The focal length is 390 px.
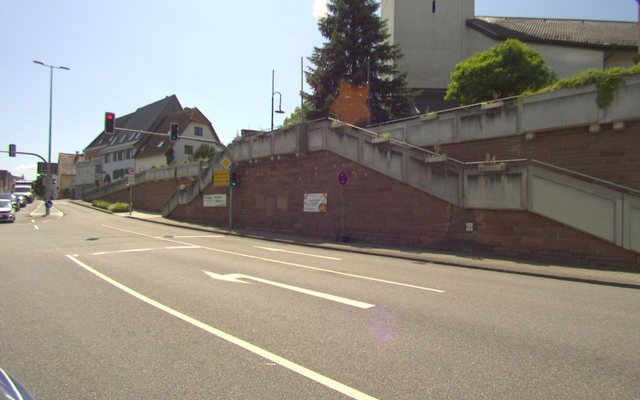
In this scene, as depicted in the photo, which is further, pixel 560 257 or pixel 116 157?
pixel 116 157

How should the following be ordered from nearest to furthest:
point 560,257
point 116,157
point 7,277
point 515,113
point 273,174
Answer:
1. point 7,277
2. point 560,257
3. point 515,113
4. point 273,174
5. point 116,157

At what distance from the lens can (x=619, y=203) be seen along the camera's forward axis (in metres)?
9.46

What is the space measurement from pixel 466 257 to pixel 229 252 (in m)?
7.73

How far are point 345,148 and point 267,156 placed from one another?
5291 mm

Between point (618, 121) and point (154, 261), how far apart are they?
45.9 ft

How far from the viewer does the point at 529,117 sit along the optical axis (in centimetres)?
1330

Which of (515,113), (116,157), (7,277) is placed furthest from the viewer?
(116,157)

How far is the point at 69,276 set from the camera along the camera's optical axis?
8.31 meters

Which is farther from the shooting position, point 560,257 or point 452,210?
point 452,210

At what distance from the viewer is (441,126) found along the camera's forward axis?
16.1 meters

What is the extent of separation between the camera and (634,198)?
9.23 meters

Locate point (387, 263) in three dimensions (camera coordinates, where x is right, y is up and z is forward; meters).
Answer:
(1.97, -1.81, 11.29)

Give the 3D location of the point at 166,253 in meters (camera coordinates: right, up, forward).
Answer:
(-4.77, -1.62, 12.06)

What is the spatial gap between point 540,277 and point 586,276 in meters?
0.91

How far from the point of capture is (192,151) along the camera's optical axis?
53.5 meters

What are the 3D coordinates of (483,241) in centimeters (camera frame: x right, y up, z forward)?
(515, -127, 1214)

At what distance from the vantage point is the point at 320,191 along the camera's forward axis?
18.1 meters

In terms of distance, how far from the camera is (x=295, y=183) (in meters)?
19.6

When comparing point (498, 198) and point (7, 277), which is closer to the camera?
point (7, 277)

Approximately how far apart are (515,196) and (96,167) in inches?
2850

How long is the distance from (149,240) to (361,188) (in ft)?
31.9

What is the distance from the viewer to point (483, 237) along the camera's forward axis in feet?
39.7
